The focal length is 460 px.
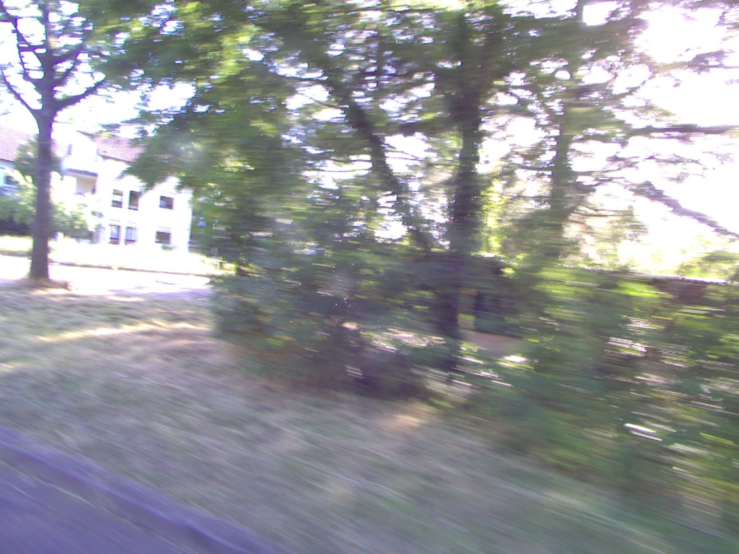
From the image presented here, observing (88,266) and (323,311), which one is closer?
(323,311)

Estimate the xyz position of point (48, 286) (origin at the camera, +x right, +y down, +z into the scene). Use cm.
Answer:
(-664, 21, 982)

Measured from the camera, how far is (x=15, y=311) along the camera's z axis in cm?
770

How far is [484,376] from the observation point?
5.55 meters

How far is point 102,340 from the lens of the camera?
6.08 m

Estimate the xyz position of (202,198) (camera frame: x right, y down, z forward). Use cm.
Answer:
(-237, -107, 665)

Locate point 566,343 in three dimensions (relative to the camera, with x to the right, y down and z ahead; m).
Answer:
(1.54, 0.50, 3.46)

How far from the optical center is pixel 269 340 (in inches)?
189

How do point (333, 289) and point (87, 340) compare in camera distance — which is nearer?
point (333, 289)

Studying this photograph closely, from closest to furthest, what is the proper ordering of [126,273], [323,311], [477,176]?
1. [477,176]
2. [323,311]
3. [126,273]

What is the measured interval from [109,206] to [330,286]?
1471 inches

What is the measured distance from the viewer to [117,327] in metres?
7.13

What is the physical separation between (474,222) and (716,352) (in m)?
3.10

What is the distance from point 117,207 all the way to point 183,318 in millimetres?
32673

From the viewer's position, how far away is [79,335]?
6.24 m

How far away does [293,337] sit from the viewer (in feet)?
13.1

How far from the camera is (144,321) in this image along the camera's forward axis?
25.5 feet

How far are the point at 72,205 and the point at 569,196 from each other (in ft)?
112

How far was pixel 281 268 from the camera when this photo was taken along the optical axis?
153 inches

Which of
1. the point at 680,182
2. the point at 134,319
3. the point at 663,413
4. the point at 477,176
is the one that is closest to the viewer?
the point at 680,182

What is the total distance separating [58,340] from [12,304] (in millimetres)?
2881

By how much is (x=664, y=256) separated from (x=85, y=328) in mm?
13904

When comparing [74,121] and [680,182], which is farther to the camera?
[74,121]
